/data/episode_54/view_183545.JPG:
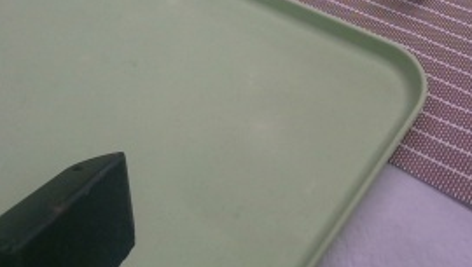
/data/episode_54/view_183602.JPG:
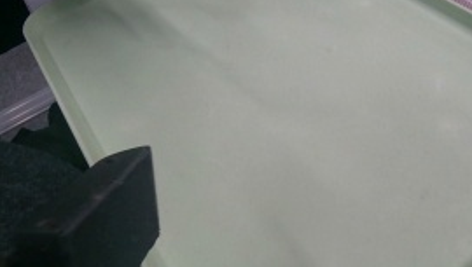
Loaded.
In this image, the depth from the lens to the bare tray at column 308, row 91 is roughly 25 cm.
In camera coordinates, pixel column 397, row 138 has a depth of 22 cm.
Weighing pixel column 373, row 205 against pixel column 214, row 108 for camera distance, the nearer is pixel column 373, row 205.
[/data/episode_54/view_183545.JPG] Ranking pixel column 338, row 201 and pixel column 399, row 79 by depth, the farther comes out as pixel column 399, row 79.
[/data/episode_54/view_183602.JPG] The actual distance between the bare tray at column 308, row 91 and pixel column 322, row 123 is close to 3 cm.
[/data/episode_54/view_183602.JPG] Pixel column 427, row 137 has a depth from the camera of 21 cm.
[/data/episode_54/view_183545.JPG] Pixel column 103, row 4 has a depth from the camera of 29 cm.
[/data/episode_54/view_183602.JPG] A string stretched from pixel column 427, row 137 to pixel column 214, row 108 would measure 14 cm.
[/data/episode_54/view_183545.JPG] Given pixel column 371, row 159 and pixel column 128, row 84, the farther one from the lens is pixel column 128, row 84.
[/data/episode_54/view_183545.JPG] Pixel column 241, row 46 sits 24 cm from the camera.
